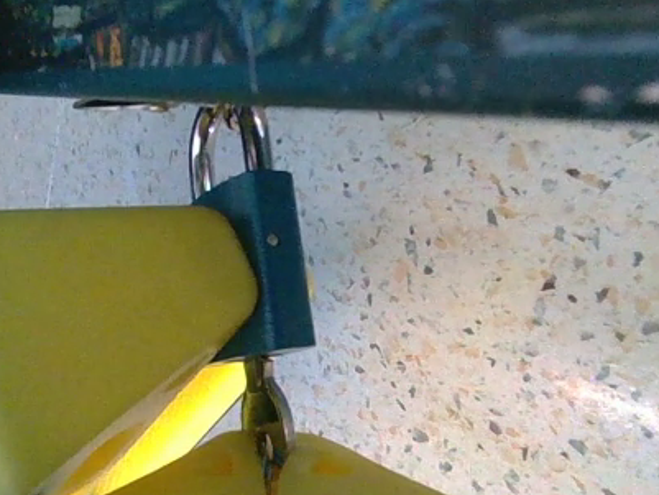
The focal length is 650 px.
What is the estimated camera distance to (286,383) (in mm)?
178

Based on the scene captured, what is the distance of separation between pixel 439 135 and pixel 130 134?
0.140 m

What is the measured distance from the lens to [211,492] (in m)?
0.073

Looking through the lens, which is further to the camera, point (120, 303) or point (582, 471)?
point (582, 471)

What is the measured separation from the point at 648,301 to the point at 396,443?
6.8cm

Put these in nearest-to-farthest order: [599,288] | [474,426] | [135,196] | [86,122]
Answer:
[599,288], [474,426], [135,196], [86,122]

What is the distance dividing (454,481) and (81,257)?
0.319 feet

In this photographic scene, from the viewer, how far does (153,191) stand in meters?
0.221

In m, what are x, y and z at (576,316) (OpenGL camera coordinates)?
(0.040, -0.011, -0.111)

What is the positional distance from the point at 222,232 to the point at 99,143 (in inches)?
7.46

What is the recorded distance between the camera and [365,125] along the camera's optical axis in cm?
13.9

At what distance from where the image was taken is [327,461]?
0.271 feet

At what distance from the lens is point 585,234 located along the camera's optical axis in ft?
0.351

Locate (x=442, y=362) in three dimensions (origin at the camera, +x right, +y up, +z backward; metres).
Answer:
(0.023, -0.023, -0.134)

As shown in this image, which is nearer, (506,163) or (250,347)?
(250,347)

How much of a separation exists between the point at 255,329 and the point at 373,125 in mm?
65

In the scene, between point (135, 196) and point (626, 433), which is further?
point (135, 196)

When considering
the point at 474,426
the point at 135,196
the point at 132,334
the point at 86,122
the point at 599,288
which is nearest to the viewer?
the point at 132,334

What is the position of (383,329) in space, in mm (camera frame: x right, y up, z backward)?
(12, -18, -146)

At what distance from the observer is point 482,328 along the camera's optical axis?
12.6cm

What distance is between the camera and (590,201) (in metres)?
0.105

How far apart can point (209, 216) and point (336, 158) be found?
6.8 cm

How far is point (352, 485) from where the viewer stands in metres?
0.076
